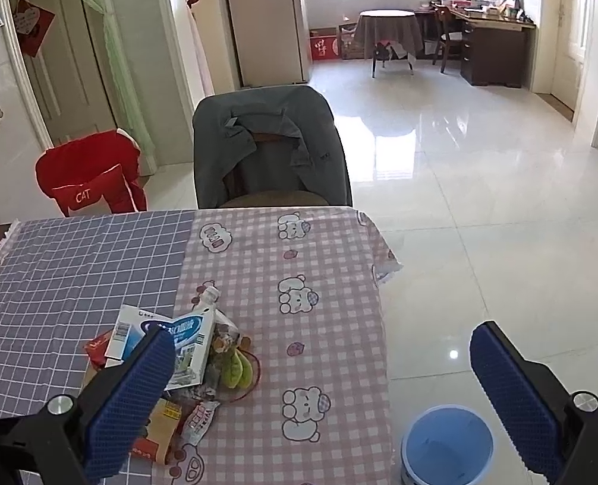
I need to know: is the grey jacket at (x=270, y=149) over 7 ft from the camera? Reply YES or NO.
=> NO
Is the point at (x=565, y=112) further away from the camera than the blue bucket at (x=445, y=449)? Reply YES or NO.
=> YES
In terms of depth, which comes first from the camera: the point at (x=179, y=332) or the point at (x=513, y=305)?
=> The point at (x=179, y=332)
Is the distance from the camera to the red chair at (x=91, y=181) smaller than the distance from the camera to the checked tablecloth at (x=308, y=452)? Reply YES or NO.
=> NO
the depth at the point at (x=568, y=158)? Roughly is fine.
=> 7 ft
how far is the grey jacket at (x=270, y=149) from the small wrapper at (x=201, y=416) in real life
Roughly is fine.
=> 3 ft
